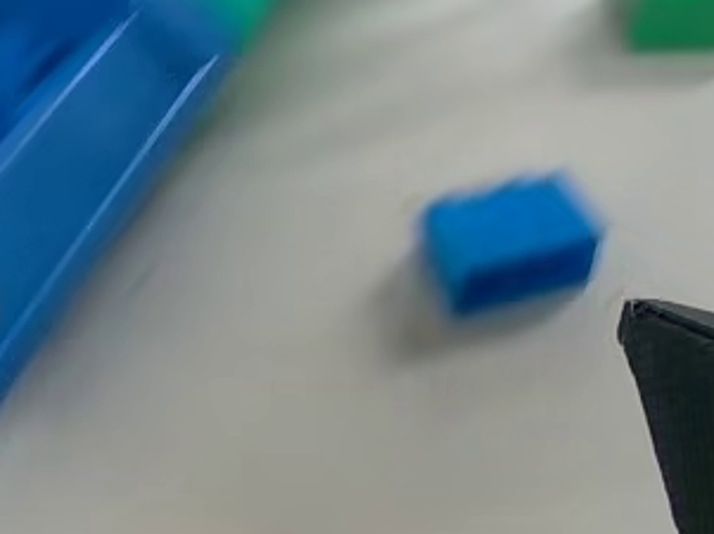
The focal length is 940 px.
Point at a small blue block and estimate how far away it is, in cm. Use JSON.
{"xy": [518, 240], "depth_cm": 18.8}
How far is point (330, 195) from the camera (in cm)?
22.6
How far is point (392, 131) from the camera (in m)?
0.24
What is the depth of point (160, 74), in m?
0.20
